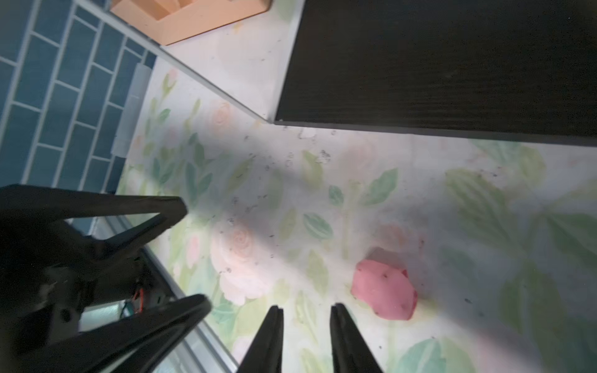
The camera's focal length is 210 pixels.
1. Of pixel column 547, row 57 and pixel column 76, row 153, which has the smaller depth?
Pixel column 547, row 57 sits closer.
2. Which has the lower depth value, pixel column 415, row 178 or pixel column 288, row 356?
Closer: pixel column 415, row 178
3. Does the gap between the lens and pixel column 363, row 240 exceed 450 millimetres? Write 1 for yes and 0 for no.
0
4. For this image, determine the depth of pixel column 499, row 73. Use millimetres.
I'd estimate 140 millimetres.
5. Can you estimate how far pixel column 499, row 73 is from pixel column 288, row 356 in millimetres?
It comes to 271 millimetres.
